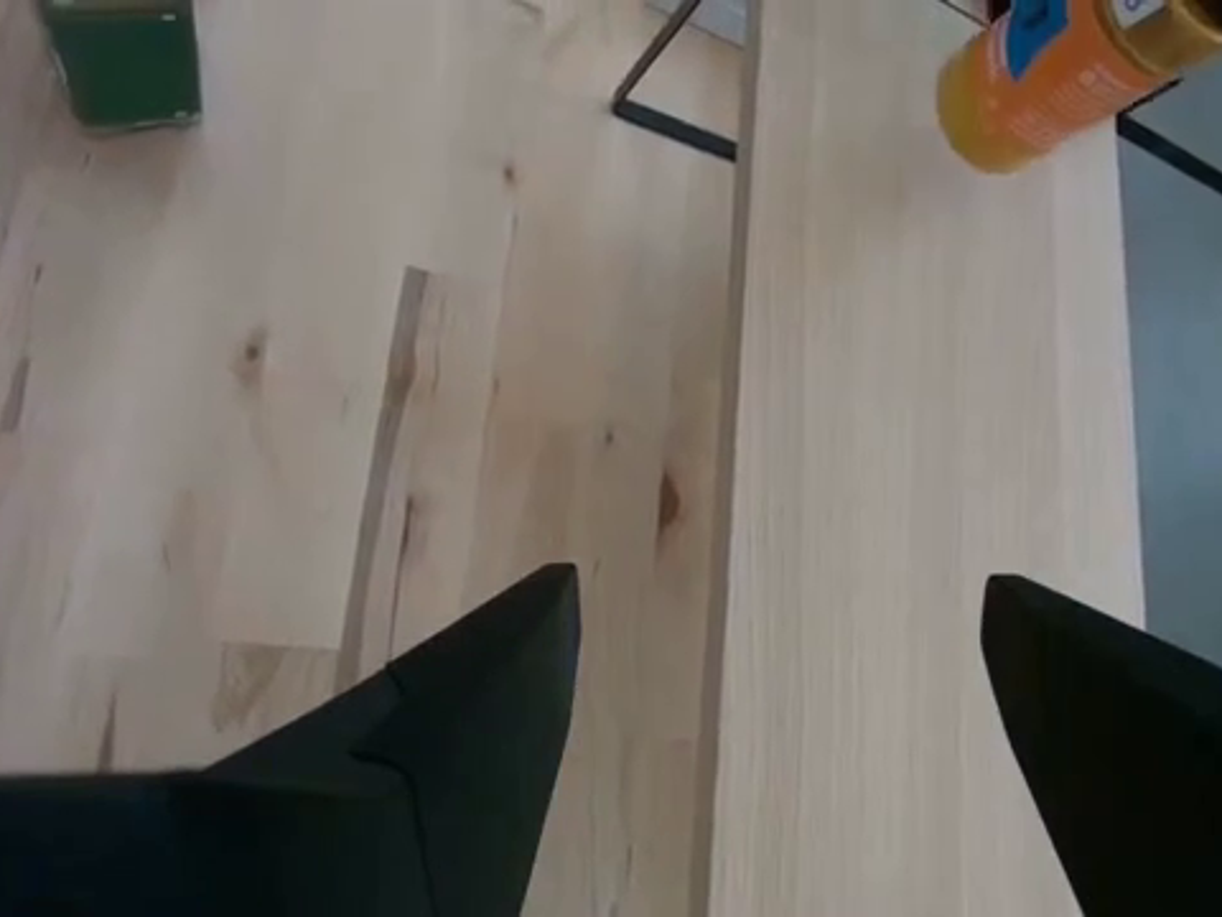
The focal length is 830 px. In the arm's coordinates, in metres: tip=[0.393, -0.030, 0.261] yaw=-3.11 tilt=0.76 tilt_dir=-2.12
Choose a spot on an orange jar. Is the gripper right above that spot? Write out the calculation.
Orange jar: pixel (1088, 62)
Where the gripper would land: (433, 654)
Error right in the picture: about 0.134 m
Error up in the picture: about 0.168 m
Picture right, in the arm's axes = (cos(yaw), sin(yaw)) = (cos(-3.11), sin(-3.11)) = (-1.000, -0.032)
Picture up, in the arm's axes = (-sin(yaw), cos(yaw)) = (0.032, -1.000)
Move = error right * picture right + error up * picture up = 0.134 * (-1.000, -0.032) + 0.168 * (0.032, -1.000) = (-0.129, -0.172) m
Goal = tip + move = (0.393, -0.030) + (-0.129, -0.172) = (0.264, -0.202) m
Distance to move = sqrt((-0.129)^2 + (-0.172)^2) = 0.215 m
Lined up (within 0.02 m)? 0.215 >= 0.02, so no
